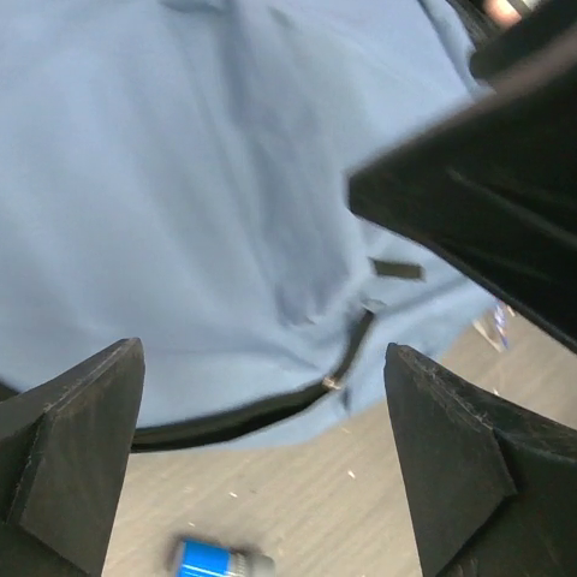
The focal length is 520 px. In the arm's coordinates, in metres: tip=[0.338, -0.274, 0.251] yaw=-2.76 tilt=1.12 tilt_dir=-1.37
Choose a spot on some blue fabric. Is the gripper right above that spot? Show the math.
Blue fabric: pixel (128, 138)
Spot straight below the gripper: (175, 377)
Error right in the image ≈ -0.033 m
Error up in the image ≈ 0.134 m
Image right, in the arm's axes = (cos(yaw), sin(yaw)) = (cos(-2.76), sin(-2.76)) = (-0.928, -0.372)
Image up, in the arm's axes = (-sin(yaw), cos(yaw)) = (0.372, -0.928)
Move = error right · image right + error up · image up = -0.033 · (-0.928, -0.372) + 0.134 · (0.372, -0.928) = (0.080, -0.112) m
Target = tip + move = (0.338, -0.274) + (0.080, -0.112) = (0.418, -0.386) m
Length of the move = √(0.080² + (-0.112)²) = 0.138 m
Lined up (within 0.02 m)? 0.138 ≥ 0.02, so no
